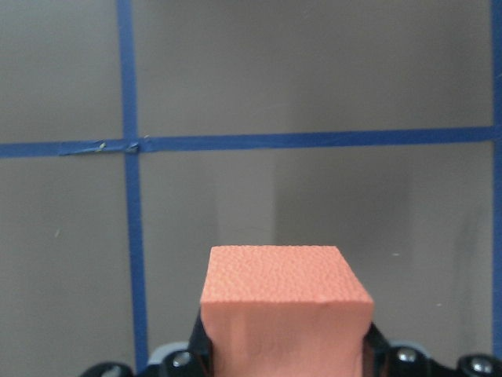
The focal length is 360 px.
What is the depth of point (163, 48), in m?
0.239
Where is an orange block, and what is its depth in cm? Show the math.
Position in the image: (286, 310)
Opposite edges: (201, 311), (372, 311)
Apparent size = 372 - 201 = 171 px
Real size: about 5.9 cm
Distance from the camera = focal length * real size / apparent size = 360 * 5.9 / 171 = 12.4 cm
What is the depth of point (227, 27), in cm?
23.6
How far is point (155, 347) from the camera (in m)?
0.252
